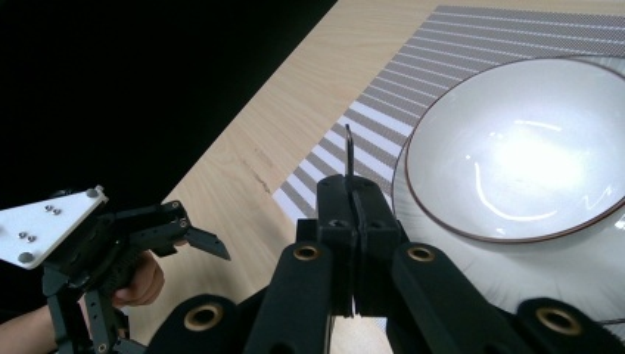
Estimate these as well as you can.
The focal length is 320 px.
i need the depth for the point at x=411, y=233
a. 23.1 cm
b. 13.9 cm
a
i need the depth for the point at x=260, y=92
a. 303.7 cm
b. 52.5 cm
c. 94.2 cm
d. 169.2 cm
b
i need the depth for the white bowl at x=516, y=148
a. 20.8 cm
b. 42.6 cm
a
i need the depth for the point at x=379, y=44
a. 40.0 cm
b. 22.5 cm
a
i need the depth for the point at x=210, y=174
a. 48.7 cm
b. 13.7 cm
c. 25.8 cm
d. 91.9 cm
a
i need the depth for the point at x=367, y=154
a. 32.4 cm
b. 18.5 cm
a
